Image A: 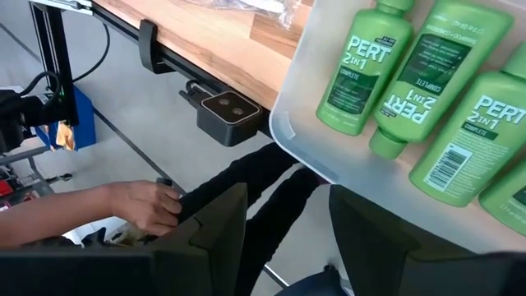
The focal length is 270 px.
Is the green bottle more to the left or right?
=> Right
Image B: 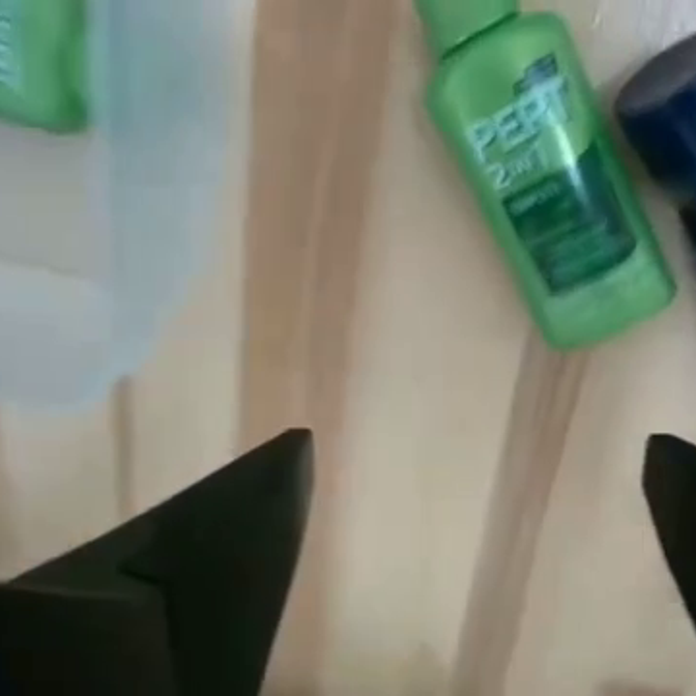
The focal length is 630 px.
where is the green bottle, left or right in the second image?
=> Right
